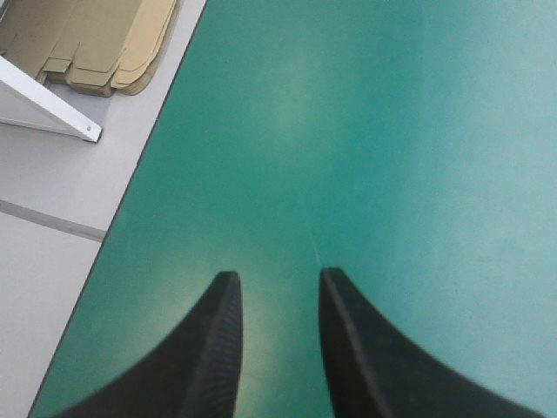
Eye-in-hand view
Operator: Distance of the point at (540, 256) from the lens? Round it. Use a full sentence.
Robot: Relative to the camera, the point at (540, 256) sits at a depth of 23 cm.
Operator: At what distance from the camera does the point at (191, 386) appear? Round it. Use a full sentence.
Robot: From where the picture was taken, the point at (191, 386) is about 7 cm away.
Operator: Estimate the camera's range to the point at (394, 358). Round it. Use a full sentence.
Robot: The photo places the point at (394, 358) at a depth of 7 cm.
